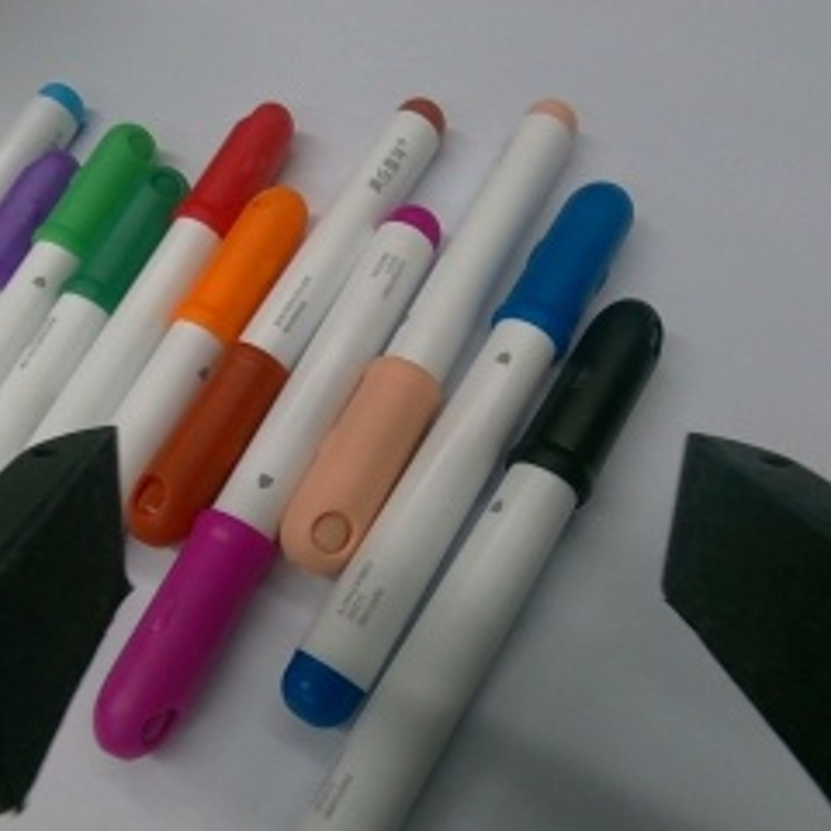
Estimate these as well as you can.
- the blue cap located at 323,697 depth from viewpoint: 14 centimeters
